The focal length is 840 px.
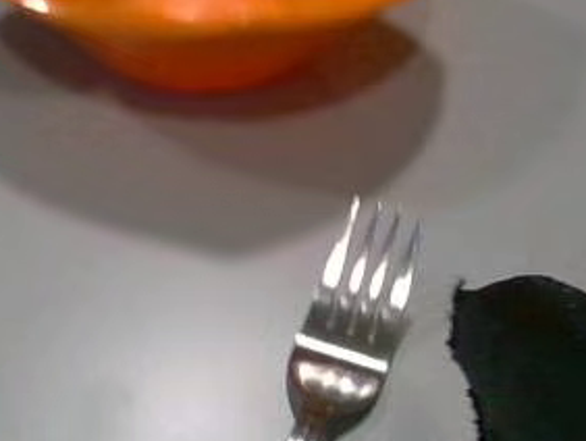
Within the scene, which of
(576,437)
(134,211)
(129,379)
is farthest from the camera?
(134,211)

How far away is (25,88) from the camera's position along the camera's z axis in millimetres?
319

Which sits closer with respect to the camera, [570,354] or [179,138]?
[570,354]

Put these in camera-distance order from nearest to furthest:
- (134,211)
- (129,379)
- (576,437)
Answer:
(576,437) → (129,379) → (134,211)

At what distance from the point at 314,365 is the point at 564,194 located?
0.120 meters

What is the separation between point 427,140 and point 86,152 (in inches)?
4.88

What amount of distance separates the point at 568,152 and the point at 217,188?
12.8cm

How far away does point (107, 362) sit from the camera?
0.228m

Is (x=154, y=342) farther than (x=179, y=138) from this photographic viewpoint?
No

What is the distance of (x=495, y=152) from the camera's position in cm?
31.8

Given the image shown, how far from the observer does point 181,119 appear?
1.032ft

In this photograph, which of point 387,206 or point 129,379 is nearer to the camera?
point 129,379

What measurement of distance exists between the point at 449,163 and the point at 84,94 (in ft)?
0.454

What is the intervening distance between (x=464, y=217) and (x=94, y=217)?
122mm

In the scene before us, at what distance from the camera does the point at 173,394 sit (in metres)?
0.223

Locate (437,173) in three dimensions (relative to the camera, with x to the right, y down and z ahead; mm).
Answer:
(49, -16, 306)

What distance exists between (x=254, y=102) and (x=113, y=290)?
109 mm

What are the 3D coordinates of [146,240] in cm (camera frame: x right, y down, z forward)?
(-4.7, 0.6, 26.6)

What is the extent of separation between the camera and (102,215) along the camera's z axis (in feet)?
0.895

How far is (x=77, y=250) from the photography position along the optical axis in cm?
26.0

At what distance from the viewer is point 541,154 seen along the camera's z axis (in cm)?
31.9

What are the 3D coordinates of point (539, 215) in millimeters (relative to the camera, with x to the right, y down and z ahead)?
(79, -2, 293)

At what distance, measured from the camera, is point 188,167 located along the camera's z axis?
29.5cm
